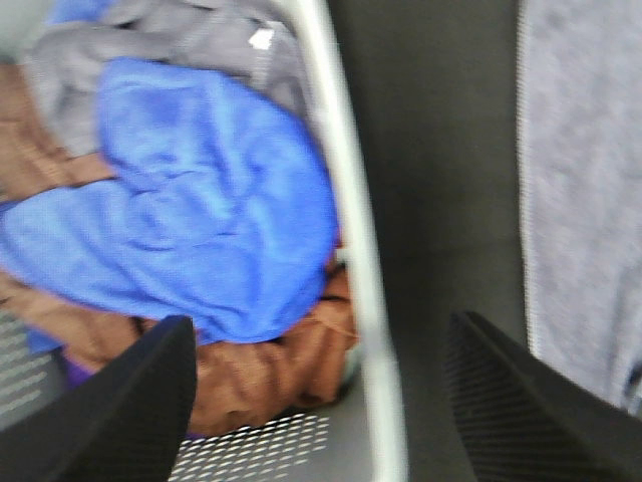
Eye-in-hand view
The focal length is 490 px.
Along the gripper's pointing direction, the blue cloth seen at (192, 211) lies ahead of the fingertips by 20.7 cm.
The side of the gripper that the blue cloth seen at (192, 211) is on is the left.
